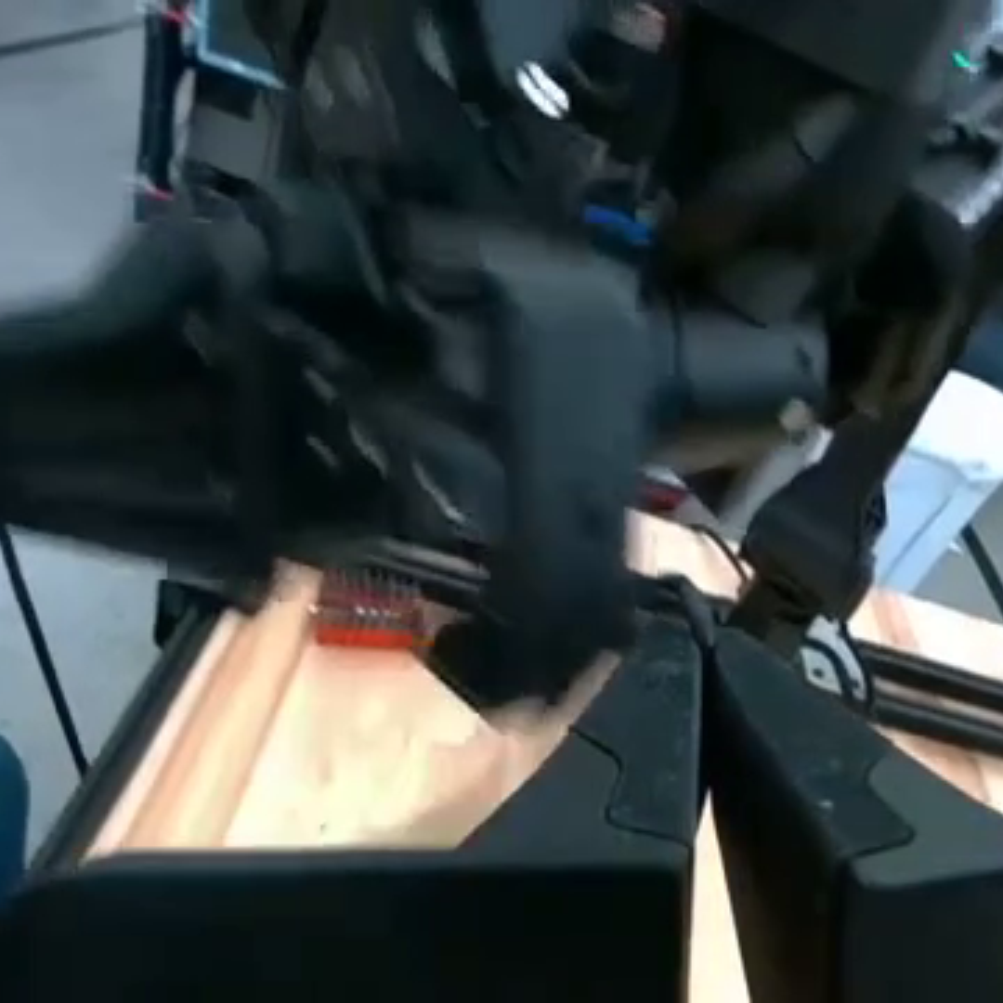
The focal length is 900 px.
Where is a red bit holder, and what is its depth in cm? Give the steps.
Location: (369, 603)
Edges: (316, 606), (422, 612)
Span in pixels = √((422 - 316)² + (612 - 606)²) = 106 px
Actual span ≈ 6.5 cm
Distance from the camera = focal length × actual span / span in pixels = 900 × 6.5 / 106 = 55.2 cm
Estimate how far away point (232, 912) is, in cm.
3.5
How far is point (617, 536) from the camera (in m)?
0.107
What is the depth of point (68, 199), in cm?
238.6
